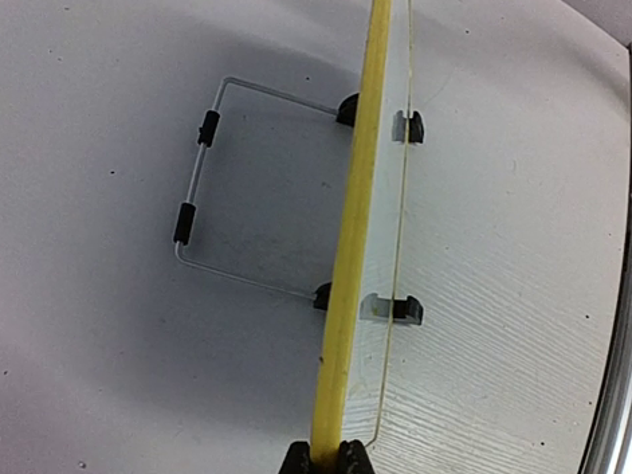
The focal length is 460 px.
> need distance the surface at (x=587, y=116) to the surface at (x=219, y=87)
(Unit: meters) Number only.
0.41
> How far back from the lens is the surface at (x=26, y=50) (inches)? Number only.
13
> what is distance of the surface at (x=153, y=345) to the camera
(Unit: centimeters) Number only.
28
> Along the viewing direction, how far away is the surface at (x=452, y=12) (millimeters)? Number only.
469
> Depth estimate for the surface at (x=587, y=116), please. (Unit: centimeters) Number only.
45
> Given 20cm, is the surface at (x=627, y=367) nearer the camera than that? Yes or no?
no
